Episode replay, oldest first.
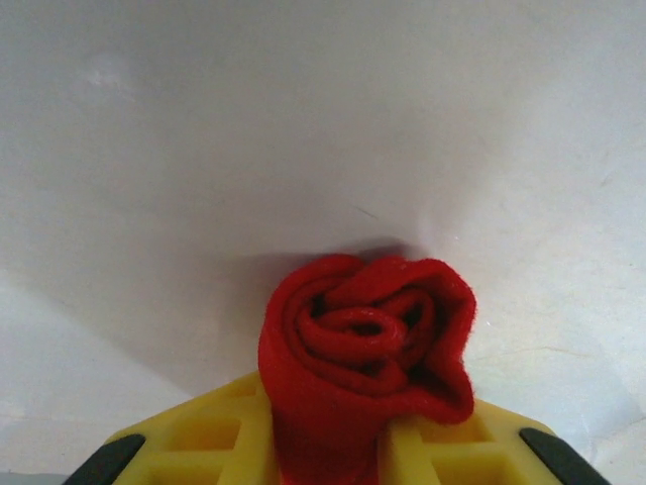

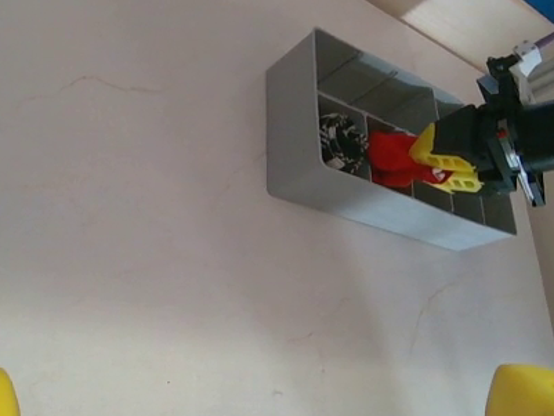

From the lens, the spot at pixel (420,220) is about 59.2 cm away.
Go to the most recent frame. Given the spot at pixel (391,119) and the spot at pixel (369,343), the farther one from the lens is the spot at pixel (391,119).
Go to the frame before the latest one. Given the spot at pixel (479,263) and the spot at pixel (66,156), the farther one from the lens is the spot at pixel (479,263).
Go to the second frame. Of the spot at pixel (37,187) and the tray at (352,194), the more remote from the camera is the tray at (352,194).
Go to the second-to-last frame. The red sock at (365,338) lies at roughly 7.1 cm from the camera.
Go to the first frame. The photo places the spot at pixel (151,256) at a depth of 7.0 cm.
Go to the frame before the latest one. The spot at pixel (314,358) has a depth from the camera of 7.0 cm.
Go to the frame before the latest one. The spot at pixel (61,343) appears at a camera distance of 8.8 cm.
